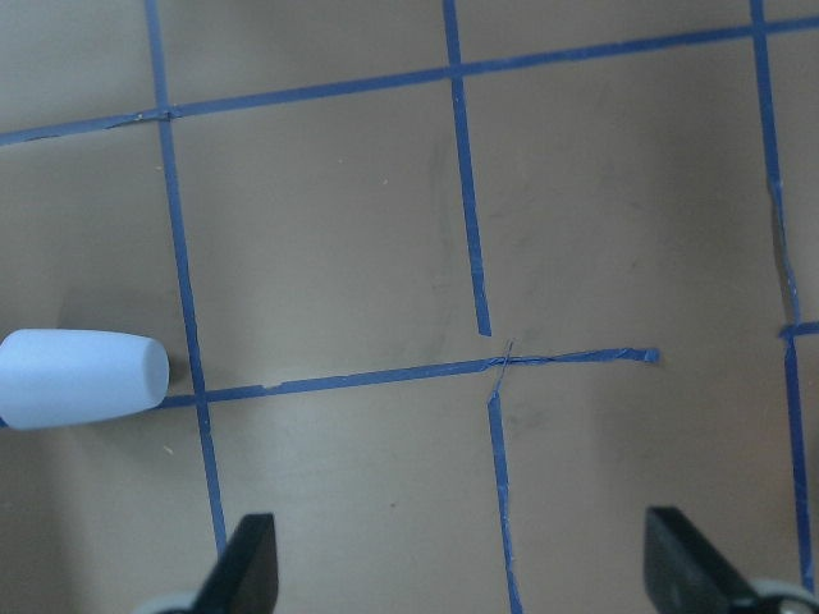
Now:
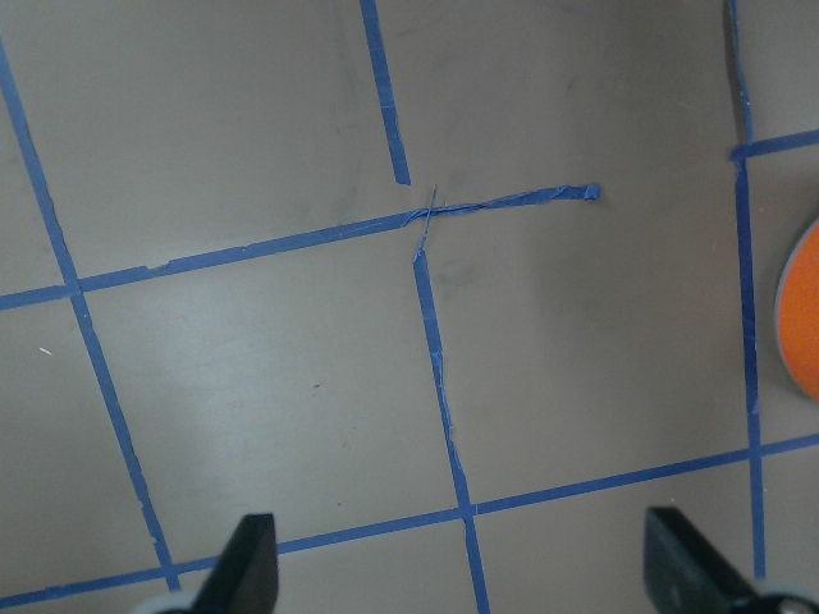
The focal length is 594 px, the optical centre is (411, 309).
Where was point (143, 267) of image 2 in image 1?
[260, 386]
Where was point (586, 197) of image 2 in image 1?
[646, 359]
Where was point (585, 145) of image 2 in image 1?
[646, 314]
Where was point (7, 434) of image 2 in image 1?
[123, 518]
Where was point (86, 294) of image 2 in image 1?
[210, 404]
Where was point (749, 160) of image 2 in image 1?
[797, 338]
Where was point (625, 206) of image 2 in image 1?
[681, 370]
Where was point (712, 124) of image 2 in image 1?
[762, 305]
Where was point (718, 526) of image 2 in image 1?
out of view
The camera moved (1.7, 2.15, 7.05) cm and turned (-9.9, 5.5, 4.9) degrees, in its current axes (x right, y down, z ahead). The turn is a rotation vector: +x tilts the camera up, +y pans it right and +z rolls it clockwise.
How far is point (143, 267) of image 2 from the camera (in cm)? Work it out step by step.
In image 1: (260, 386)
Lens distortion: small
With the camera's turn undone = (260, 386) rotated by (9.9, -5.5, -4.9) degrees = (202, 299)
Parallax in x = 202 − 143 = 59 px
Pixels from centre = 202 − 411 = -209 px
Depth = (focal length × move right − pixels from centre × move ahead) ÷ parallax = (594 × 1.7 − (-209) × 7.05) ÷ 59 = (1009.8 − (-1473.45)) ÷ 59 = 2483.25 ÷ 59 = 42.1 cm
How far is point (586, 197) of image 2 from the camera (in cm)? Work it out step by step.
In image 1: (646, 359)
Lens distortion: small
With the camera's turn undone = (646, 359) rotated by (9.9, -5.5, -4.9) degrees = (582, 239)
Parallax in y = 239 − 197 = 42 px
Pixels from centre = 239 − 309 = -70 px
Depth = (focal length × move down − pixels from centre × move ahead) ÷ parallax = (594 × 2.15 − (-70) × 7.05) ÷ 42 = (1277.1 − (-493.5)) ÷ 42 = 1770.6 ÷ 42 = 42.2 cm
